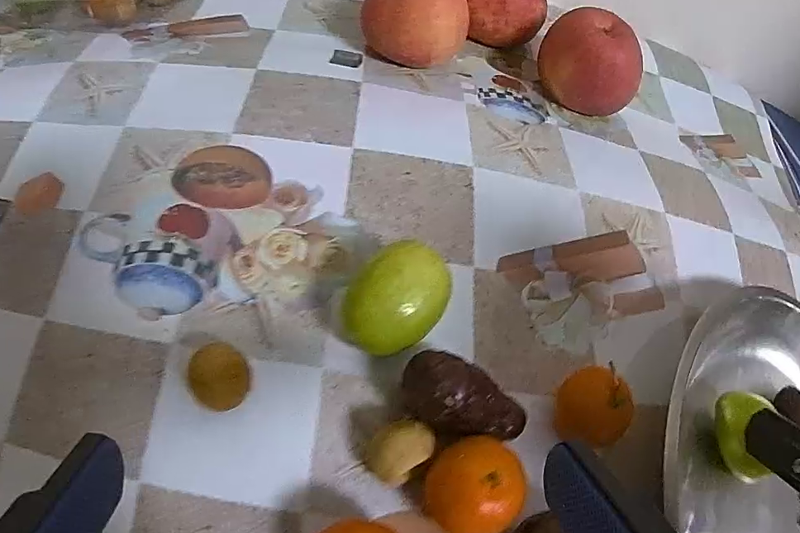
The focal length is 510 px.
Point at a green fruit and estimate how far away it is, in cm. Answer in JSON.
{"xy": [396, 298], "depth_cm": 19.4}
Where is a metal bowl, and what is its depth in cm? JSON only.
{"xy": [754, 340], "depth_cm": 22.7}
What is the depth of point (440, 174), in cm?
26.3
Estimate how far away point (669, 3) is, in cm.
35.2
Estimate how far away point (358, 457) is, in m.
0.196
